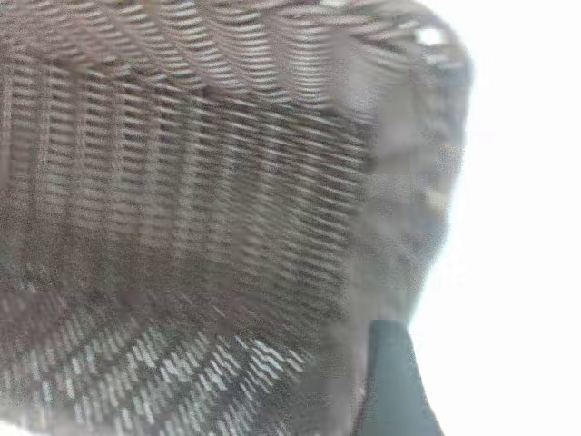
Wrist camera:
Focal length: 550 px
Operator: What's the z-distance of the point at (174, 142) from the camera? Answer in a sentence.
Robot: Measured from the camera, the point at (174, 142) is 30.3 centimetres away.
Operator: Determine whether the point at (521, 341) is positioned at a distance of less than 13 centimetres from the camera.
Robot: Nope
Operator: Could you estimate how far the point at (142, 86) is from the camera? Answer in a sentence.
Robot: Along the camera's viewing axis, the point at (142, 86) is 29.9 centimetres out.
